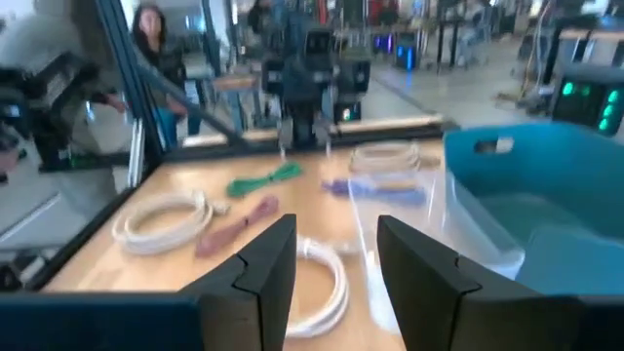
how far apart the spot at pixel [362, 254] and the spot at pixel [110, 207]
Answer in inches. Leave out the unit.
18.4

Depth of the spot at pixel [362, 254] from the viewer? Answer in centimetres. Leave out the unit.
40.8

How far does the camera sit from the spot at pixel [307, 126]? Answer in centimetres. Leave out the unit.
73.1

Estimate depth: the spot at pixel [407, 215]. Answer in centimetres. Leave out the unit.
48.1

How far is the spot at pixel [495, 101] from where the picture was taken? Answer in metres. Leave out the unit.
3.437

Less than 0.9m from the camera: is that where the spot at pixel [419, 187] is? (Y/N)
Y.

